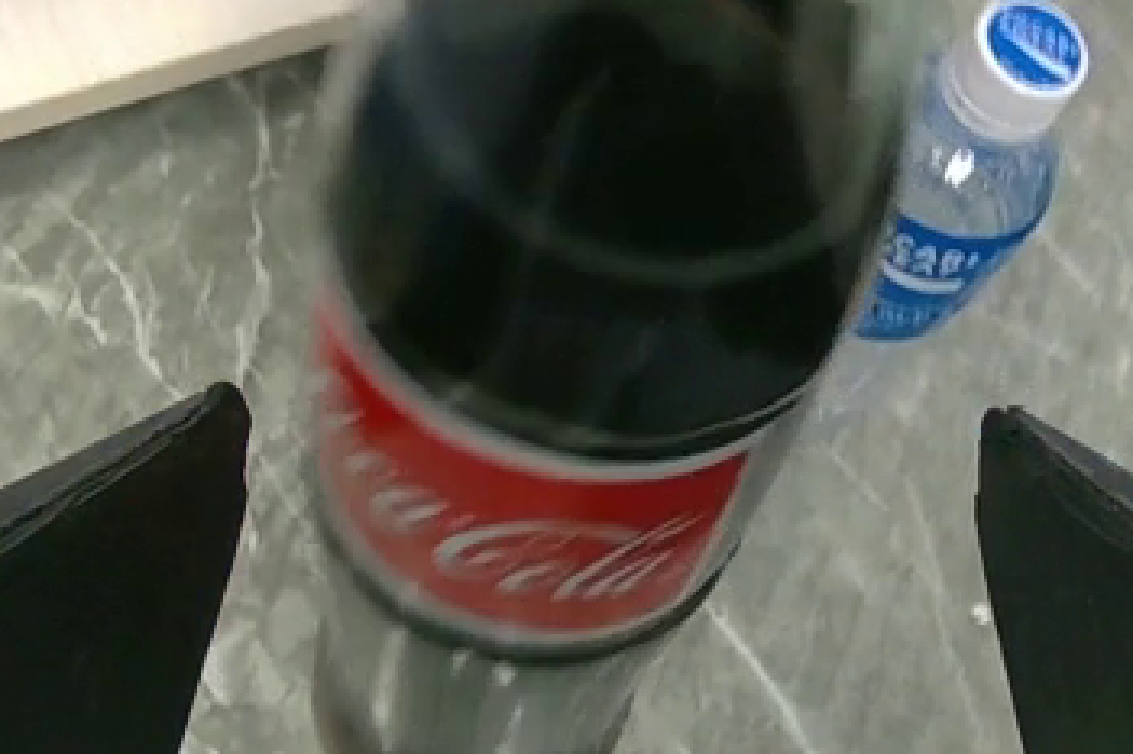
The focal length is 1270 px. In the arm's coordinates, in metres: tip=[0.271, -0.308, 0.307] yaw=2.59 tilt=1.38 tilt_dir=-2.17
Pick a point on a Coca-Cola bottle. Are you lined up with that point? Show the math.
Coca-Cola bottle: at (616, 118)
Spot straight below the gripper: (609, 430)
Gap right in the image ≈ -0.007 m
Gap up in the image ≈ 0.008 m
Image right, in the arm's axes = (cos(yaw), sin(yaw)) = (cos(2.59), sin(2.59)) = (-0.852, 0.524)
Image up, in the arm's axes = (-sin(yaw), cos(yaw)) = (-0.524, -0.852)
Move = gap right * image right + gap up * image up = -0.007 * (-0.852, 0.524) + 0.008 * (-0.524, -0.852) = (0.002, -0.010) m
Target = tip + move = (0.271, -0.308) + (0.002, -0.010) = (0.273, -0.318) m
Length of the move = sqrt(0.002^2 + (-0.010)^2) = 0.010 m
Lined up (within 0.02 m)? 0.010 < 0.02, so yes
